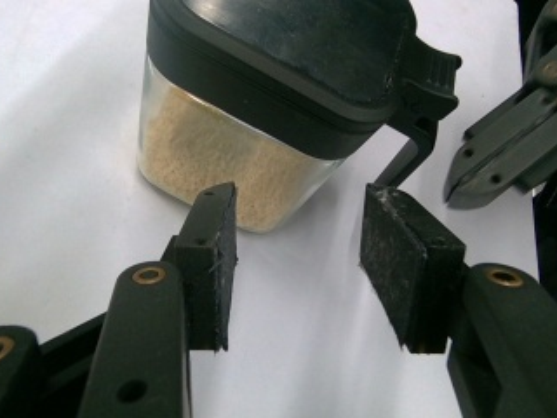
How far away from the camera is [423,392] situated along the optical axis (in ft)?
0.559

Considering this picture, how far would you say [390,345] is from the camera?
17.4 centimetres

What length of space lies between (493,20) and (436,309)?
0.370 m

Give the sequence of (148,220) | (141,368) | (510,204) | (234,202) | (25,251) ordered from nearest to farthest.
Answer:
(141,368) → (234,202) → (25,251) → (148,220) → (510,204)

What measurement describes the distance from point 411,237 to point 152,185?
4.71 inches

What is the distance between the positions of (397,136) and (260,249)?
0.406 ft

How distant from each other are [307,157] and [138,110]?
10.2cm

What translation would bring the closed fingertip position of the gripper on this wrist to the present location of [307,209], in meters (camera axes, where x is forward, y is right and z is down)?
(0.078, 0.009, -0.002)

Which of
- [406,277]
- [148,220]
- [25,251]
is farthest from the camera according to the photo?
[148,220]

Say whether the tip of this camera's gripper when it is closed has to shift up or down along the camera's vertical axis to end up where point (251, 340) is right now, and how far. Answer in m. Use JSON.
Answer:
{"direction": "down", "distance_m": 0.051}

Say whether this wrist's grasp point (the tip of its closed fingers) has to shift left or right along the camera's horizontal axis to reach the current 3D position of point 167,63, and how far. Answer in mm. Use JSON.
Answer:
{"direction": "left", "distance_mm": 35}

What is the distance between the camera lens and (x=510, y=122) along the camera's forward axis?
122 millimetres

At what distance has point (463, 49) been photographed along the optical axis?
12.22 inches

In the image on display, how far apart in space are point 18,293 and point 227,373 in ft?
0.264

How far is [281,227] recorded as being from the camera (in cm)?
18.0

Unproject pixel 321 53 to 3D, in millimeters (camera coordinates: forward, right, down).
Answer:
(102, 11, -42)

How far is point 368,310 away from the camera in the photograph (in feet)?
0.584

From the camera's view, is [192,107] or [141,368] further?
[192,107]

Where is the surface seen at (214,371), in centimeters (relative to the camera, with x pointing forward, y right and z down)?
(14.2, -2.4, 6.2)

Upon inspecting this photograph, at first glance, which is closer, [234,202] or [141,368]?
[141,368]

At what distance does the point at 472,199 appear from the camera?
127 mm

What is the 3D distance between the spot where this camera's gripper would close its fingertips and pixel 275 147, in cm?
2.2

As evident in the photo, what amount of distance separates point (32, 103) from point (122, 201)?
60mm

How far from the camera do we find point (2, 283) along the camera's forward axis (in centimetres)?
12.8

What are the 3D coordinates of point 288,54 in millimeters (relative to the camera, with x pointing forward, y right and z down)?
(97, 2, -40)

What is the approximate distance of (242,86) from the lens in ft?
0.325

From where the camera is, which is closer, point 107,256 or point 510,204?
point 107,256
